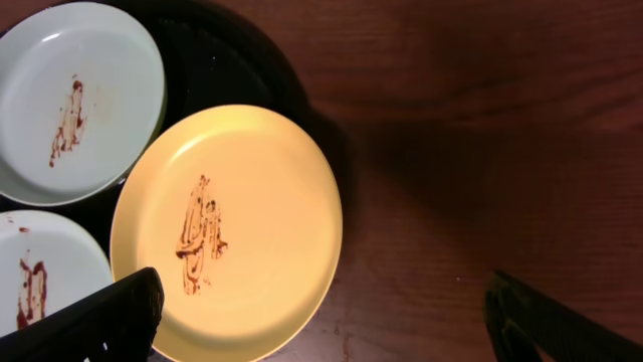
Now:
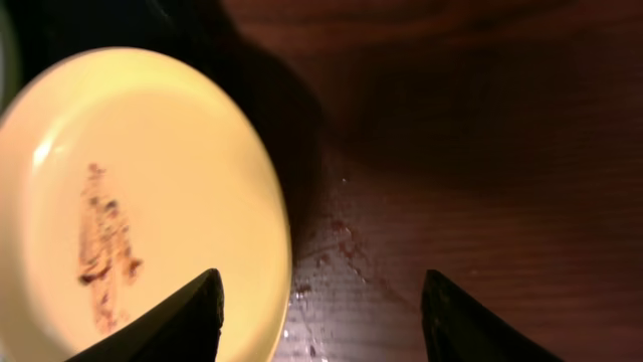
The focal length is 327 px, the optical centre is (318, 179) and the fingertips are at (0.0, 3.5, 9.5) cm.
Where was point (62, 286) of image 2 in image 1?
[164, 259]
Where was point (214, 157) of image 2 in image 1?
[289, 179]
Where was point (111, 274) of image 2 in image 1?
[202, 250]
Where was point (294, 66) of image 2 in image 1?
[343, 129]
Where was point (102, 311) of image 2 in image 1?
[191, 277]
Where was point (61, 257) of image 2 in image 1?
[168, 239]
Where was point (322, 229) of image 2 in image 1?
[353, 238]
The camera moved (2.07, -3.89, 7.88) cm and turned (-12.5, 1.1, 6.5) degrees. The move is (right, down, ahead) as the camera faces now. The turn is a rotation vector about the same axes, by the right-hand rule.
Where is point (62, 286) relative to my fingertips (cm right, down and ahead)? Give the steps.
In image 1: (164, 259)
Lens distortion: small
Corrected for the turn = (164, 259) rotated by (12.5, -1.1, -6.5) degrees = (168, 203)
Shift in x = 168 - 62 = 106 px
Pixels from centre = 168 - 318 = -150 px
Depth = (focal length * move right - pixels from centre * move ahead) / shift = (327 * 2.07 - (-150) * 7.88) / 106 = (676.89 - (-1182)) / 106 = 1858.89 / 106 = 17.5 cm
Right of the camera ~ -13.9 cm
Down from the camera ~ 5.8 cm
From the fingertips = (right, down, depth) - fingertips = (-13.9, 5.8, 17.5) - (0.0, 3.5, 9.5) = (-13.9, 2.3, 8.0) cm
Would closing now pinch that exact spot? no
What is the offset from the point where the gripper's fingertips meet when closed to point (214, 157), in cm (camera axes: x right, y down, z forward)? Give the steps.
In image 1: (289, 179)
Lens distortion: small
Corrected for the turn = (289, 179) rotated by (12.5, -1.1, -6.5) degrees = (278, 110)
Shift in x = 278 - 214 = 64 px
Pixels from centre = 278 - 318 = -40 px
Depth = (focal length * move right - pixels from centre * move ahead) / shift = (327 * 2.07 - (-40) * 7.88) / 64 = (676.89 - (-315.2)) / 64 = 992.09 / 64 = 15.5 cm
Right of the camera = (x - centre x) * depth / focal length = (214 - 318) * 15.5 / 327 = -4.9 cm
Down from the camera = (y - centre y) * depth / focal length = (157 - 179) * 15.5 / 327 = -1.0 cm
From the fingertips = (right, down, depth) - fingertips = (-4.9, -1.0, 15.5) - (0.0, 3.5, 9.5) = (-4.9, -4.5, 6.0) cm
Would closing now pinch that exact spot? no
